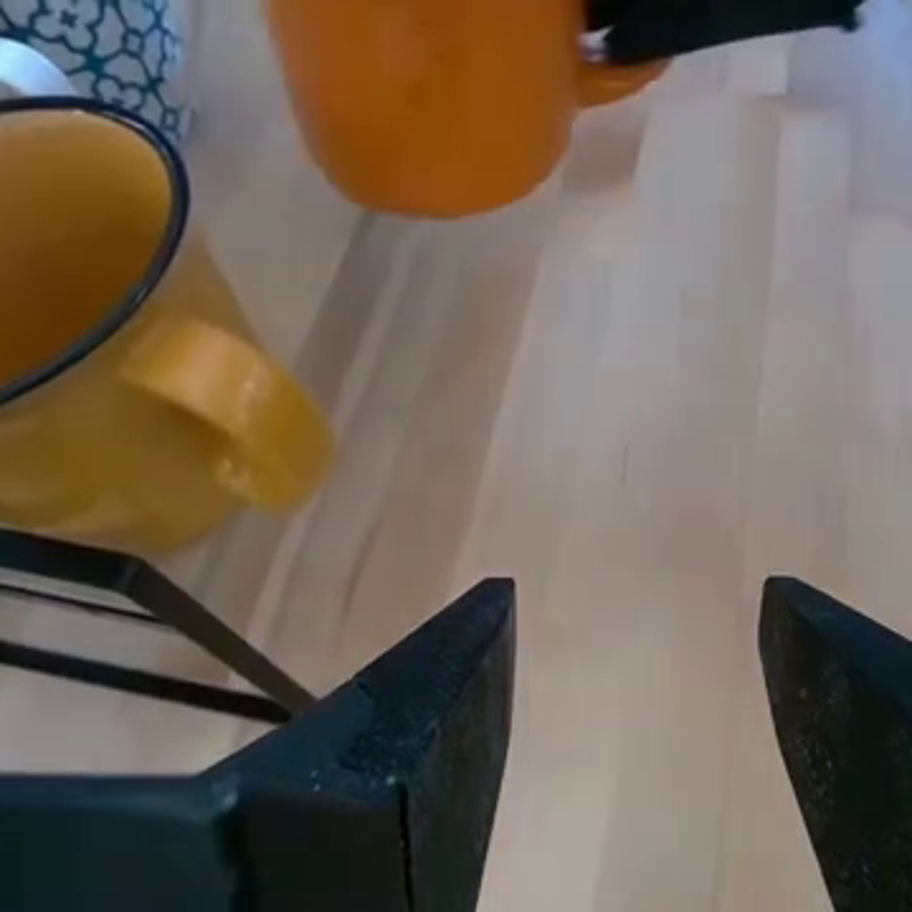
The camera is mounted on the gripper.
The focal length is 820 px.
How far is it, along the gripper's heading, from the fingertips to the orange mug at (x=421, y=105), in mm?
176
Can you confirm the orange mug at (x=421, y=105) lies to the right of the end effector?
No
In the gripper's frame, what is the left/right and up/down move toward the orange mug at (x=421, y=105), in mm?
left by 53, up by 74
